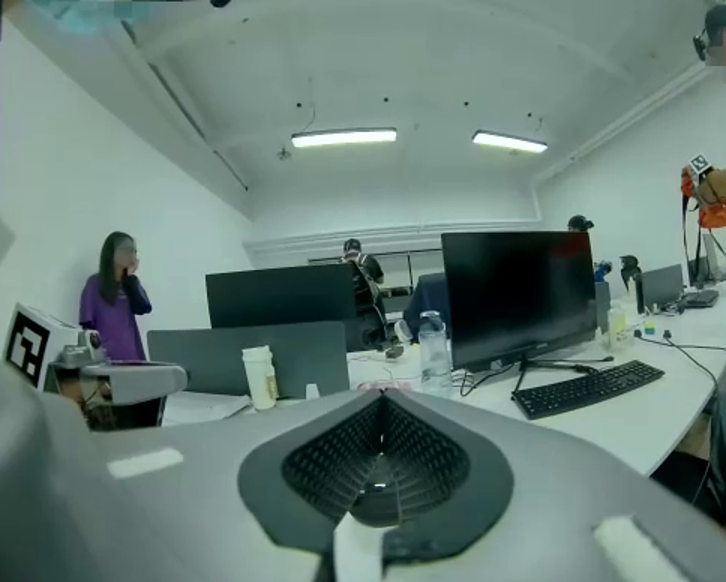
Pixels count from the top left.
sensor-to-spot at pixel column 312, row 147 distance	3.09 m.
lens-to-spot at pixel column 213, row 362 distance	0.72 m.
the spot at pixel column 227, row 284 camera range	0.87 m.
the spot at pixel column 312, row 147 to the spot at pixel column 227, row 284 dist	3.11 m.
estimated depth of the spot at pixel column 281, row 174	3.68 m.
